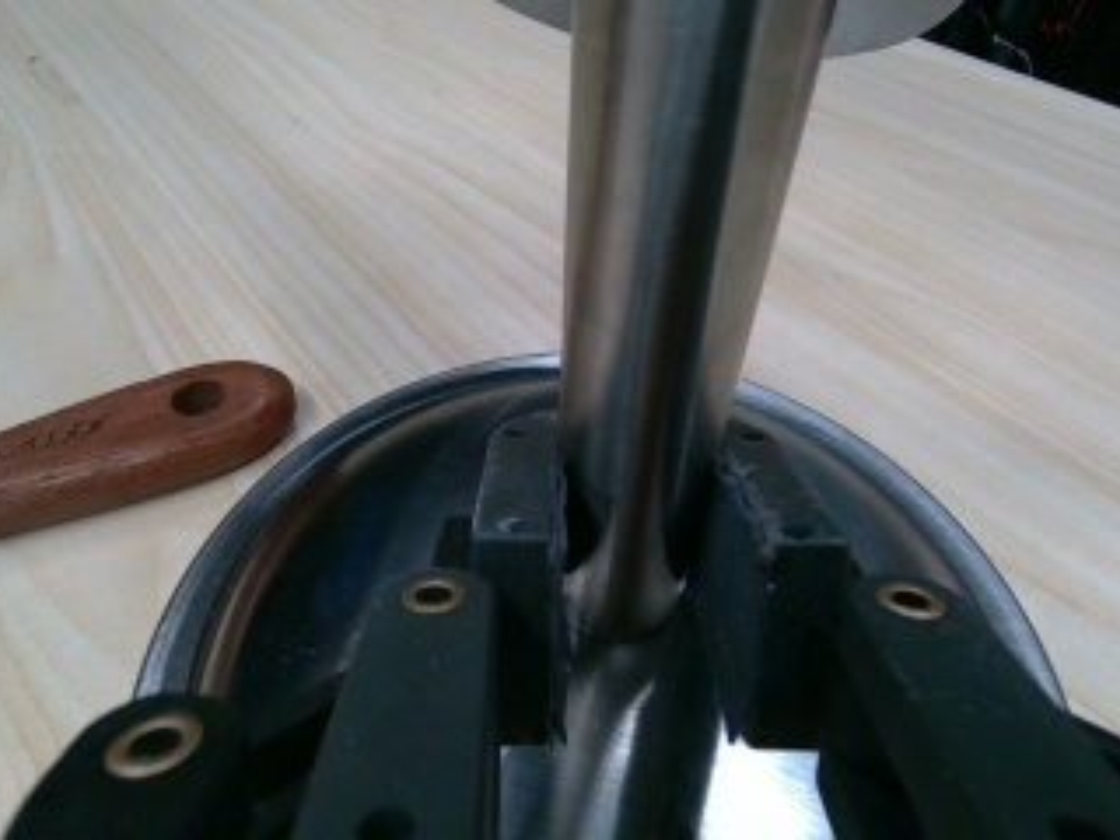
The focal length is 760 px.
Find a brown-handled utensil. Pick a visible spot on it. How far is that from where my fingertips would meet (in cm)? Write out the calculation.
Where the fingertips would meet: at (612, 464), depth ≈ 11.2 cm
Brown-handled utensil: at (159, 435), depth ≈ 14.2 cm
Forward = object depth - fingertip depth = 14.2 - 11.2 = 3.0 cm
Right of the fingertips ≈ -8.2 cm
Down from the fingertips ≈ -0.4 cm
Total distance = √(forward² + right² + down²) = √(3.0² + (-8.2)² + (-0.4)²) = 8.7 cm
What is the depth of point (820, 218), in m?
0.23
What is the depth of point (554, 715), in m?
0.08
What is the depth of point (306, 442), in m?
0.15
